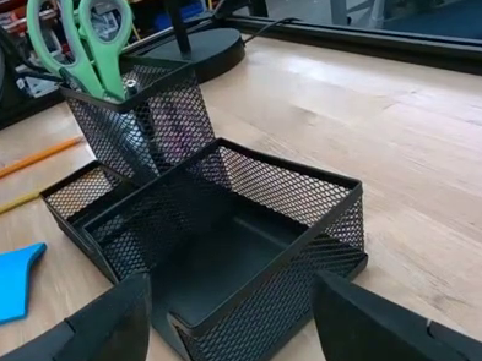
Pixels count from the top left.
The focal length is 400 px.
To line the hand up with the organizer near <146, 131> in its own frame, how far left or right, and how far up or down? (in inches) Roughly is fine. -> Left: 1 inch; up: 1 inch
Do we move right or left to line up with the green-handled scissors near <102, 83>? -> Left
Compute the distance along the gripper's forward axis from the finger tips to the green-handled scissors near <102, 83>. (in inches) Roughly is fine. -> About 8 inches
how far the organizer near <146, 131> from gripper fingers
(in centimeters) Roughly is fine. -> About 14 centimeters
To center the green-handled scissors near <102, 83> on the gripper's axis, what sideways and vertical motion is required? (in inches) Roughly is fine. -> Left: 3 inches; up: 2 inches
